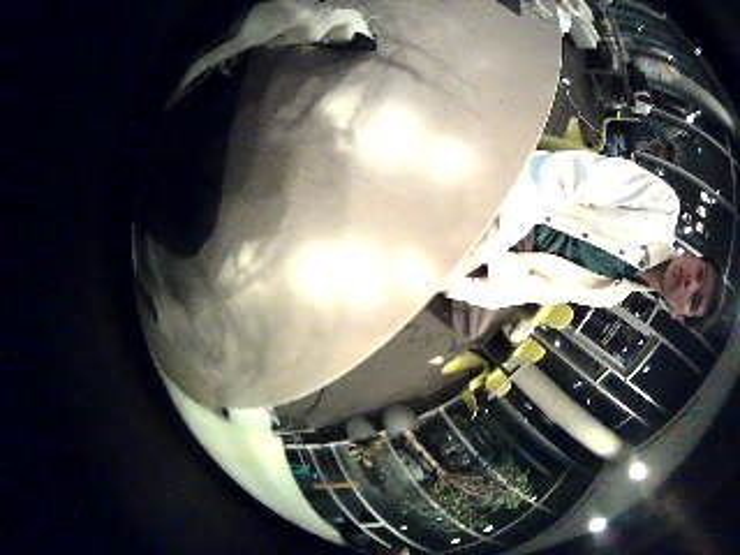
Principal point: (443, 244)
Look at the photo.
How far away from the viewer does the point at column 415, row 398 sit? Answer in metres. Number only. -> 2.175
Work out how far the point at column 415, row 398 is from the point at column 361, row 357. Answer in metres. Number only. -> 3.170
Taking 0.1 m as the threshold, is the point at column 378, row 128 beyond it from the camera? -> no
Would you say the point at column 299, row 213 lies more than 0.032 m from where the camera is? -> yes
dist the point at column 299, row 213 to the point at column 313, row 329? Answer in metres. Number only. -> 0.075
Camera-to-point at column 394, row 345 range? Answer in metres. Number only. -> 1.325
